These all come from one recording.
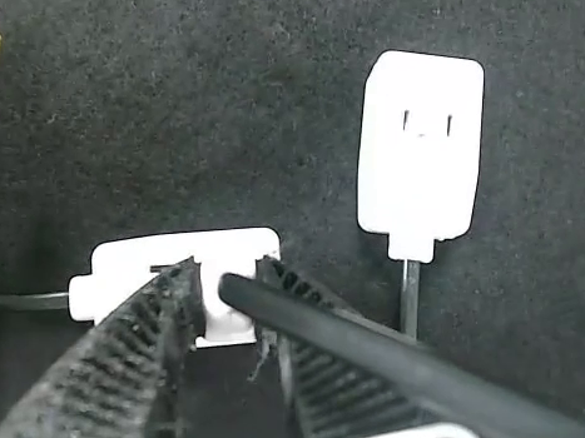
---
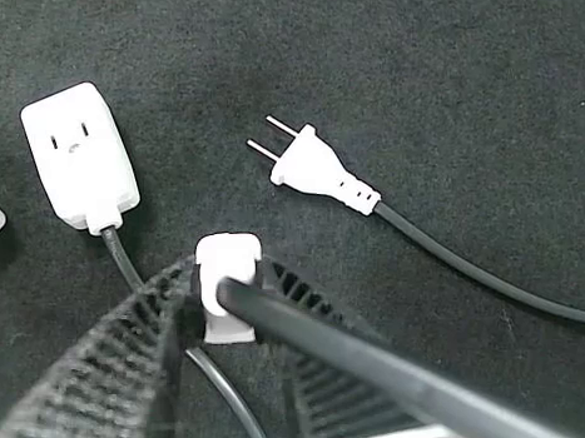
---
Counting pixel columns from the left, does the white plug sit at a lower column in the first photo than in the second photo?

no

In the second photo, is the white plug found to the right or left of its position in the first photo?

left

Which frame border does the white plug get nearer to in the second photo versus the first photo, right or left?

left

